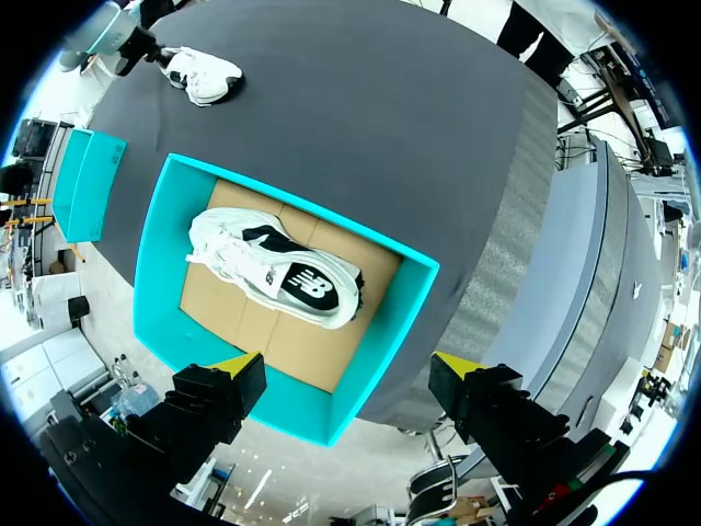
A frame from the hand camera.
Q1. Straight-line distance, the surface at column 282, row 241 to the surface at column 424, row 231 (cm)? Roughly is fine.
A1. distance from the surface at column 282, row 241 to the surface at column 424, row 231 is roughly 22 cm

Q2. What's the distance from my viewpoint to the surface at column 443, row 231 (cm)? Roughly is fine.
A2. The range from the camera to the surface at column 443, row 231 is 36 cm.

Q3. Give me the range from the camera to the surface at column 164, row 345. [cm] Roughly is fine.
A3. From where the picture was taken, the surface at column 164, row 345 is about 28 cm away.

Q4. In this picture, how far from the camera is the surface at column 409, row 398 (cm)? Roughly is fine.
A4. The surface at column 409, row 398 lies at roughly 40 cm from the camera.

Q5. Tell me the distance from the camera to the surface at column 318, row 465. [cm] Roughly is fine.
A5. From the lens, the surface at column 318, row 465 is about 136 cm away.

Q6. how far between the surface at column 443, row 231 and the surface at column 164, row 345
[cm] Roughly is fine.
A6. Straight-line distance, the surface at column 443, row 231 to the surface at column 164, row 345: 50 cm.

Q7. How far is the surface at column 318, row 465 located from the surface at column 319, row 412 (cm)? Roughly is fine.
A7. Going straight from the surface at column 318, row 465 to the surface at column 319, row 412 covers 171 cm.

